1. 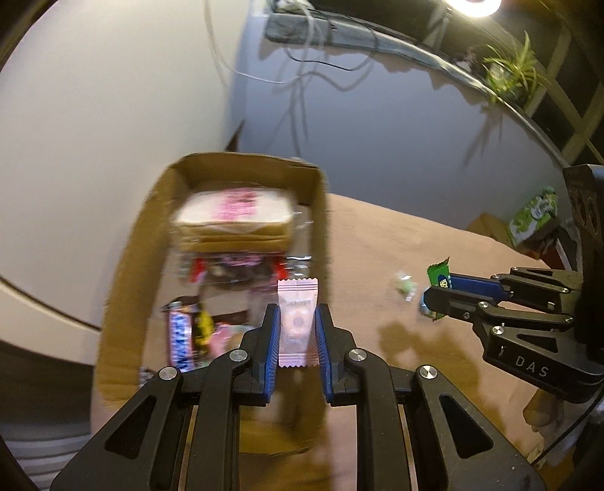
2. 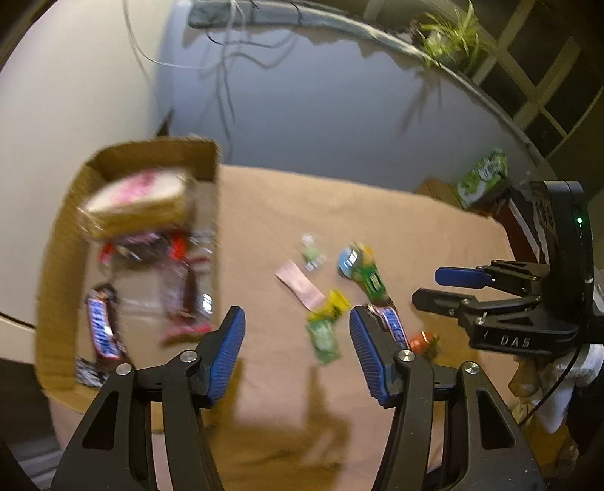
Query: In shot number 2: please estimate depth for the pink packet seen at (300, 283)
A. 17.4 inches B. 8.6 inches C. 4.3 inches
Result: B.
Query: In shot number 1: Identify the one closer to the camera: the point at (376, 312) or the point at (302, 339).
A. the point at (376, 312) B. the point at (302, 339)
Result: B.
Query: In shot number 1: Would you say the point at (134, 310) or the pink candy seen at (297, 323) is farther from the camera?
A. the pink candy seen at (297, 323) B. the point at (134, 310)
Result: B.
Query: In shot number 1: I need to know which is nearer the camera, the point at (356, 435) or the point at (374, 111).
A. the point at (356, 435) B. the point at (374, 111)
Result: A.
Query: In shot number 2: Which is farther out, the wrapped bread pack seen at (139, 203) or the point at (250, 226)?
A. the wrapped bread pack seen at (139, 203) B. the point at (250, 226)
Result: B.
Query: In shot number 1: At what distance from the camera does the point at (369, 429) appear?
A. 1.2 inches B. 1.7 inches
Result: B.
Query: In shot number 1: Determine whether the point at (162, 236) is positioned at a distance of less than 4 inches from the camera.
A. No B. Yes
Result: A.
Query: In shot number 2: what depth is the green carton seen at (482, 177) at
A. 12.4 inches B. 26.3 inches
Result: B.
